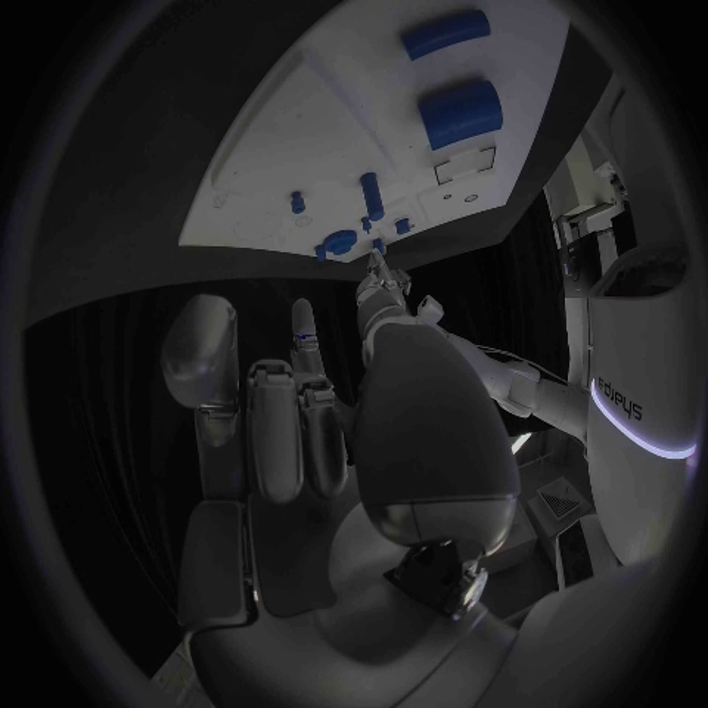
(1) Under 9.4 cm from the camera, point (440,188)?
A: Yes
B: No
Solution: B
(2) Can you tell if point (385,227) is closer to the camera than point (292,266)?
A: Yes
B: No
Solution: A
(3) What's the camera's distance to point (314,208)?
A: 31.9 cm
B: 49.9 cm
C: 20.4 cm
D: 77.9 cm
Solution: C
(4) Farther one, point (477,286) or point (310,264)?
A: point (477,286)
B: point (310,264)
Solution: A
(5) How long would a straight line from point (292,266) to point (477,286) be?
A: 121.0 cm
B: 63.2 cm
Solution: A
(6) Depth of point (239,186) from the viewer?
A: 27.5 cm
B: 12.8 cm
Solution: B
